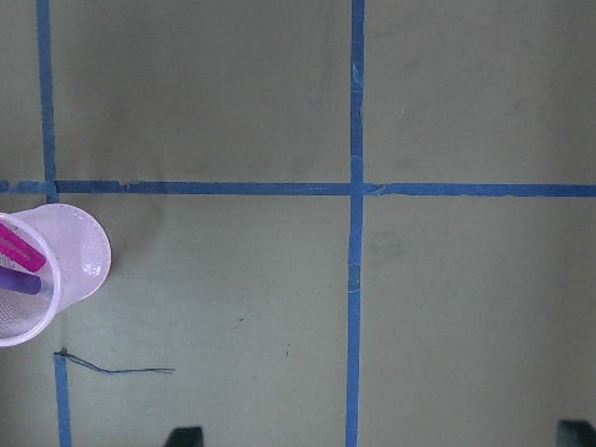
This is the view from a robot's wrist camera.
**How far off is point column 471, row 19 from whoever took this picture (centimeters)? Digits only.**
43.9

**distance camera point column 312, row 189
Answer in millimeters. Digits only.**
466

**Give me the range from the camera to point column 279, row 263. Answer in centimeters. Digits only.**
47.7

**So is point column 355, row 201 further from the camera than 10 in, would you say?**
yes

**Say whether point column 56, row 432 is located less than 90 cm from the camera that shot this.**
yes

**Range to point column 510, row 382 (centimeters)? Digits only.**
47.8

